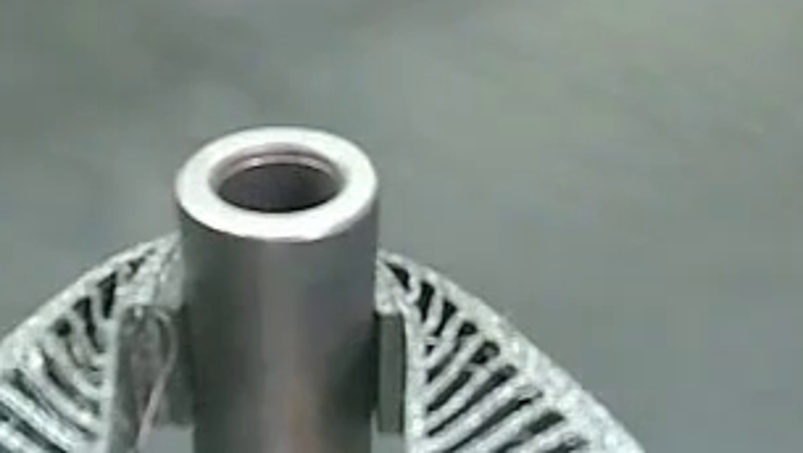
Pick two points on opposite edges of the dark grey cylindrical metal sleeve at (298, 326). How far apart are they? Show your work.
Physical size: about 1.8 cm
Endpoints: (188, 326), (375, 326)
Size in the image = 375 - 188 = 187 px
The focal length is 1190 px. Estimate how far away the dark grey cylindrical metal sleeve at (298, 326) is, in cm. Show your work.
Distance = focal length * physical size / size in the image = 1190 * 1.8 / 187 = 11.5 cm
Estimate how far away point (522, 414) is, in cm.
10.0
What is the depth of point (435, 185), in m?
0.233
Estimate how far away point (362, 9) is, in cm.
25.6
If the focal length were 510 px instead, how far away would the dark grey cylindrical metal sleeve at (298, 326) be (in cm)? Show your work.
Distance = focal length * physical size / size in the image = 510 * 1.8 / 187 = 4.9 cm
